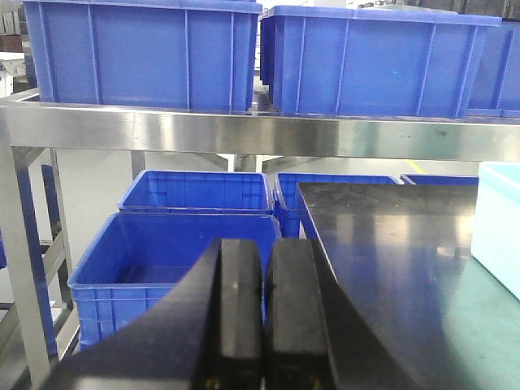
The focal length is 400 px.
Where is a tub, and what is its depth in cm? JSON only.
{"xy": [500, 218], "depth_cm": 37.2}
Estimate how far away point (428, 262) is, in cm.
41.0
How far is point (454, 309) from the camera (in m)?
0.344
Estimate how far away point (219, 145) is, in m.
0.587
